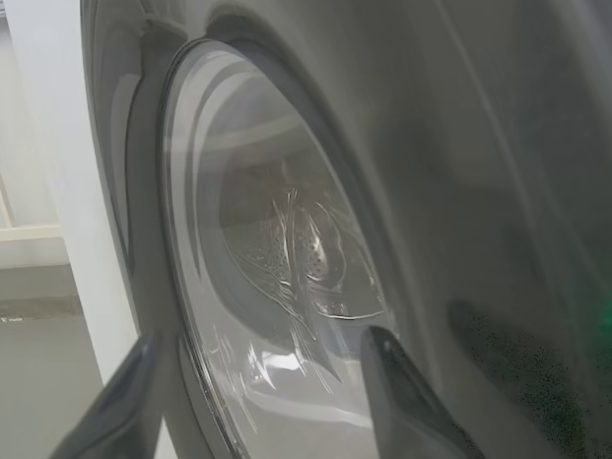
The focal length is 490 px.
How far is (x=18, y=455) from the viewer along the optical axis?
804 millimetres

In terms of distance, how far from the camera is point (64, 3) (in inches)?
15.45

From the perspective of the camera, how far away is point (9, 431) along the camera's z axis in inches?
34.16

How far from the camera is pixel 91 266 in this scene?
46.7 cm
